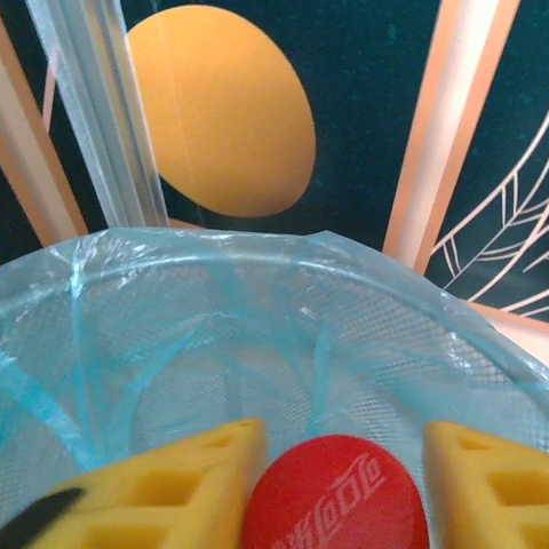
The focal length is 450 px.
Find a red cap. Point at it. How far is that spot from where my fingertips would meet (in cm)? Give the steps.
Where the fingertips would meet: pixel (343, 441), depth ≈ 9.4 cm
Red cap: pixel (336, 492), depth ≈ 7.6 cm
Forward = object depth - fingertip depth = 7.6 - 9.4 = -1.8 cm
Right of the fingertips ≈ -0.1 cm
Down from the fingertips ≈ 0.2 cm
Total distance = √(forward² + right² + down²) = √((-1.8)² + (-0.1)² + 0.2²) = 1.8 cm
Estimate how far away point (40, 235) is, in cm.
34.8
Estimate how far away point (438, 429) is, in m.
0.084
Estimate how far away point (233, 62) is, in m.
0.319
